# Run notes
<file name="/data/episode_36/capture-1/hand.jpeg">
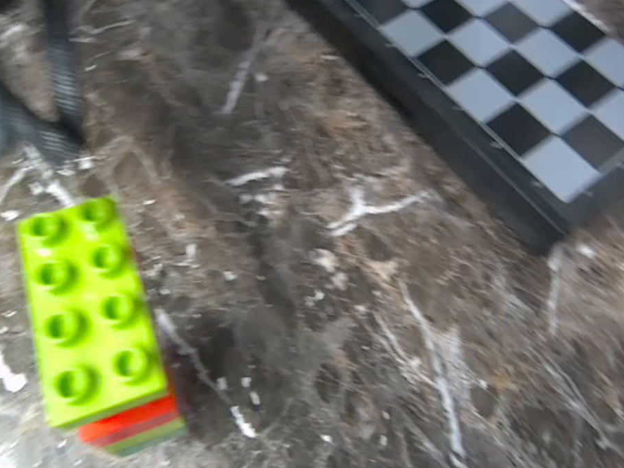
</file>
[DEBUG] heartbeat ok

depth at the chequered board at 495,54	13.6 in
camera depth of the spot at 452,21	13.9 in
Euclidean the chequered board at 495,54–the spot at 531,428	8.8 in
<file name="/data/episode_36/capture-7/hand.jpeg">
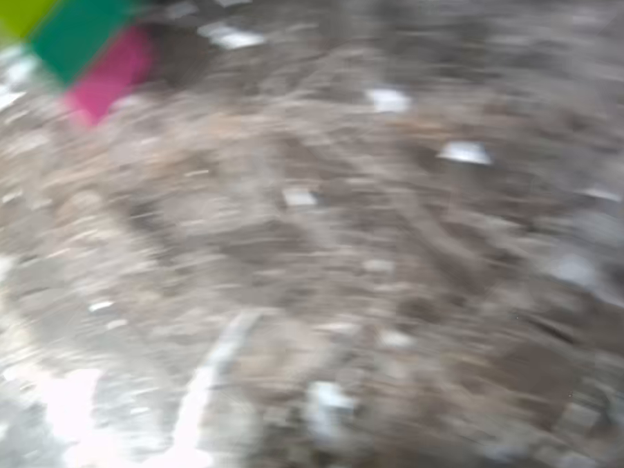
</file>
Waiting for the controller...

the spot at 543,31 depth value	6.3 in
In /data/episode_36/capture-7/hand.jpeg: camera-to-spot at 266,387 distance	5.4 in
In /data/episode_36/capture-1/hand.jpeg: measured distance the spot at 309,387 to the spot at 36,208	7.8 in
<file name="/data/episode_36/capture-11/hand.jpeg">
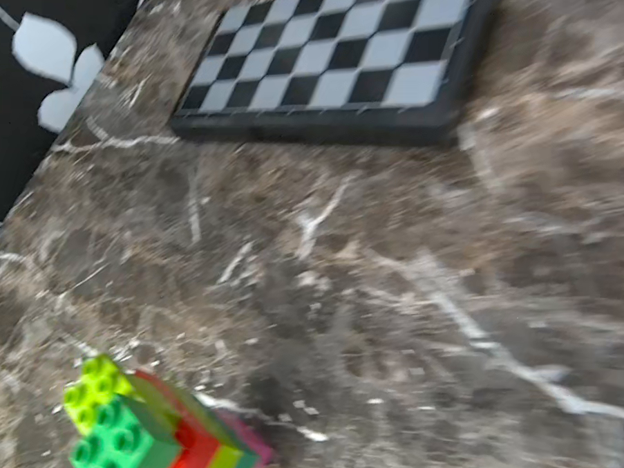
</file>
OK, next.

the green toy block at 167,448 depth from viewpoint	6.8 in
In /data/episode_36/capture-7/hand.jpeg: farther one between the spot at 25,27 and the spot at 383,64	The spot at 383,64
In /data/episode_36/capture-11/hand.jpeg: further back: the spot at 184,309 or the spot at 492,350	The spot at 184,309
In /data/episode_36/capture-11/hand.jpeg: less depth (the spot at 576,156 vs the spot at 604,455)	The spot at 604,455
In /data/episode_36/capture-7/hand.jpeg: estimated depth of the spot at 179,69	6.4 in
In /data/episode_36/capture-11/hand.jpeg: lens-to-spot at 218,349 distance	13.7 in
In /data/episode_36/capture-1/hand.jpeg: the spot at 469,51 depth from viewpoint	13.5 in
